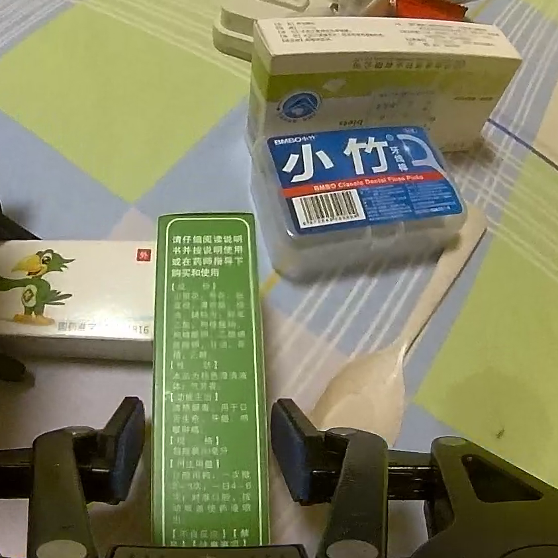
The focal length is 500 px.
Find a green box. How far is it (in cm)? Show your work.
Pixel: (208, 372)
Edge pixels: (154, 379), (263, 380)
Size in the image = √((263 - 154)² + (380 - 379)²) = 109 px
Physical size ≈ 2.7 cm
Distance from the camera = focal length × physical size / size in the image = 500 × 2.7 / 109 = 12.4 cm
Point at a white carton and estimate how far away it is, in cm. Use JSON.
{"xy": [319, 73], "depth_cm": 17.3}
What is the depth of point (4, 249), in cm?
18.0
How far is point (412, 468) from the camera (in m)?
0.09
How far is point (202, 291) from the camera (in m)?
0.13
